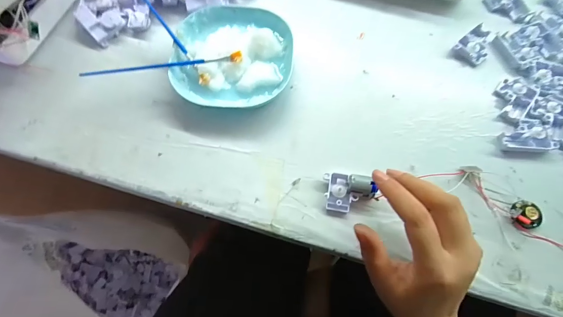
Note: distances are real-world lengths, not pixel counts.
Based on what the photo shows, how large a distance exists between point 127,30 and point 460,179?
1.361ft

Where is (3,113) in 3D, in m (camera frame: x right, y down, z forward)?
(-0.306, -0.050, 0.333)

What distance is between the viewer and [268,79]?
33.5 cm

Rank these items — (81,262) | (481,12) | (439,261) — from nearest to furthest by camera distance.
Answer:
(439,261) < (481,12) < (81,262)

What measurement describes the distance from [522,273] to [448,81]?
0.673ft

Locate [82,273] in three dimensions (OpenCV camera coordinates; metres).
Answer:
(-0.501, 0.288, 0.769)

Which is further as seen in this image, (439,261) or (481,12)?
(481,12)

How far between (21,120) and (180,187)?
0.199 m

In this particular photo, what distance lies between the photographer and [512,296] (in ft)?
0.859

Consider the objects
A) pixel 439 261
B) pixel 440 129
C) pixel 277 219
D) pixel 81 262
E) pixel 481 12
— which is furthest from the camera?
pixel 81 262

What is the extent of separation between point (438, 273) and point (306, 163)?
152 millimetres

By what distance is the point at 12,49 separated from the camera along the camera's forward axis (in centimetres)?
33.8

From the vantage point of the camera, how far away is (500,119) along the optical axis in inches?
12.93

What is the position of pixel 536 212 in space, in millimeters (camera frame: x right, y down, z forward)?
(238, 50, 280)

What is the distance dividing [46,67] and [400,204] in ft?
1.353

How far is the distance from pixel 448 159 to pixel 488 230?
0.243 ft

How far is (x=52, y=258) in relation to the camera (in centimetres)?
74.0

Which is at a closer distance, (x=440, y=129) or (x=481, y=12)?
(x=440, y=129)

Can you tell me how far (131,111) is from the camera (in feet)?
1.087

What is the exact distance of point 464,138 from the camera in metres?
0.314

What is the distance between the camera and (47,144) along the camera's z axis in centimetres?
32.1

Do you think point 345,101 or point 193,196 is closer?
point 193,196

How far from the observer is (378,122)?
32.5 cm
